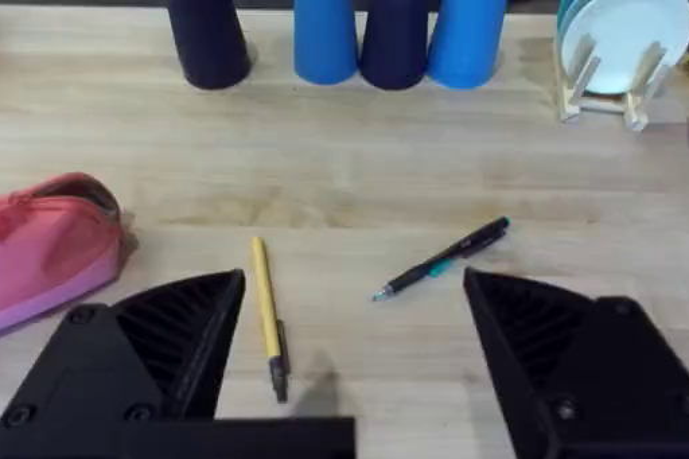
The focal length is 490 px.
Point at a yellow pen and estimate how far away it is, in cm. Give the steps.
Position in the image: (271, 325)
Endpoints: (255, 237), (285, 401)
Size in pixels = √((285 - 255)² + (401 - 237)²) = 167 px
Actual size ≈ 14.2 cm
Depth = focal length · actual size / size in pixels = 490 · 14.2 / 167 = 41.7 cm
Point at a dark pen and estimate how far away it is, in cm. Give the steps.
Position in the image: (490, 233)
Endpoints: (373, 298), (509, 223)
Size in pixels = √((509 - 373)² + (298 - 223)²) = 155 px
Actual size ≈ 14.0 cm
Depth = focal length · actual size / size in pixels = 490 · 14.0 / 155 = 44.3 cm
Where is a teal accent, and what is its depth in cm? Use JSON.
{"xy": [439, 268], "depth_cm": 41.9}
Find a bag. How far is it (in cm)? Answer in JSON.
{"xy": [16, 251], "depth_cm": 34.7}
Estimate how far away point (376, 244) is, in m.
0.438
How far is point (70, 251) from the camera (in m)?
0.373
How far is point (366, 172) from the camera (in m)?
0.479
